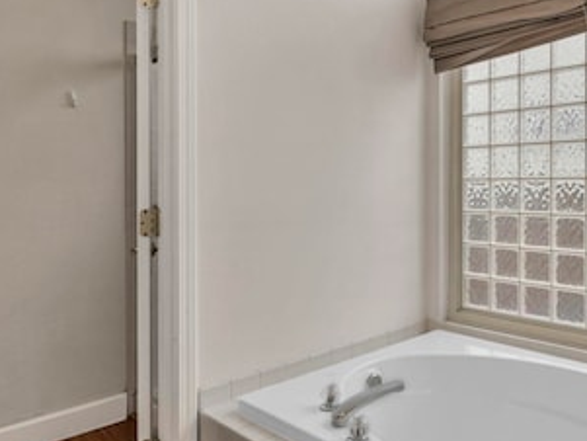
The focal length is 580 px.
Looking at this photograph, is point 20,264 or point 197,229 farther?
point 20,264

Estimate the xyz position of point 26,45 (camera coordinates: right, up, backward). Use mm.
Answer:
(-1107, 758, -2730)

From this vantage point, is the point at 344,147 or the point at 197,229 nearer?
the point at 197,229

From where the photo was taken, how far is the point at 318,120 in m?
2.14

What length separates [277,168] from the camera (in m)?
2.05

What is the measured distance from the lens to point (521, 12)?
203cm

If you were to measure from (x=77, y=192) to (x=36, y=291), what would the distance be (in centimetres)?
46

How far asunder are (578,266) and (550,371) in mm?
428

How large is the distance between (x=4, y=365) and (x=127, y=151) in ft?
3.46

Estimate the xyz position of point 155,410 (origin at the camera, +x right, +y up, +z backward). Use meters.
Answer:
(-0.41, -0.58, -1.97)

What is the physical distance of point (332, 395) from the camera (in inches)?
70.9

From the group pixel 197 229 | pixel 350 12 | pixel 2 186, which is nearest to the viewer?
pixel 197 229

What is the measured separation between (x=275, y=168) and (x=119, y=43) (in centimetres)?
137

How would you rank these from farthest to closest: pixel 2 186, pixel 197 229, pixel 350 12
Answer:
pixel 2 186 > pixel 350 12 > pixel 197 229

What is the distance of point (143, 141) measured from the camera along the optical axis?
1.90 metres

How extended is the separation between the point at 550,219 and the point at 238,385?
51.1 inches

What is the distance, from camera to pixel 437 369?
7.03ft

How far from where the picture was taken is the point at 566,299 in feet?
6.91

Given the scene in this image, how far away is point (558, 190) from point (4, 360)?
2.41 meters

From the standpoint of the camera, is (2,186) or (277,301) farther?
(2,186)

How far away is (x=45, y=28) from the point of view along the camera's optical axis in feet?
9.10

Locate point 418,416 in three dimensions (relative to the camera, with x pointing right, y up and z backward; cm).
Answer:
(46, -70, -207)

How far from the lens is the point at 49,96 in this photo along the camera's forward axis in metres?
2.80
